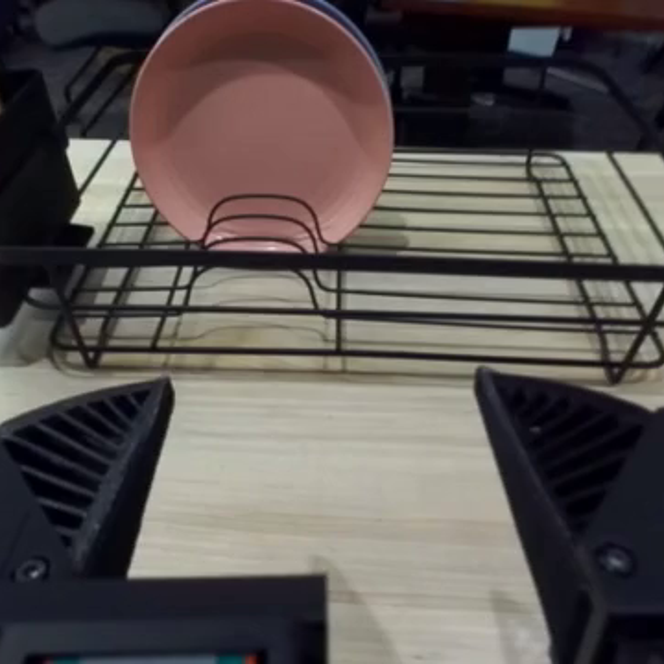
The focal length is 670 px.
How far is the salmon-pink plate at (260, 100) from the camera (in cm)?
44.6
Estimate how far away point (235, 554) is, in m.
0.318
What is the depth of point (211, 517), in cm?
33.3
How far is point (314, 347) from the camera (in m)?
0.428
